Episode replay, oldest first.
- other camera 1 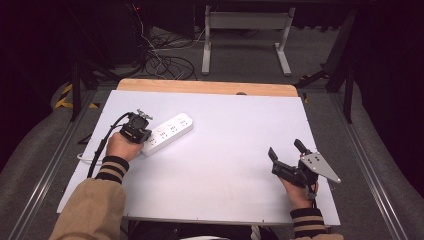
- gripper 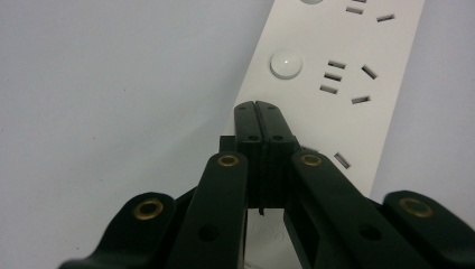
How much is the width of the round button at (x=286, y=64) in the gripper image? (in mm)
About 15 mm.
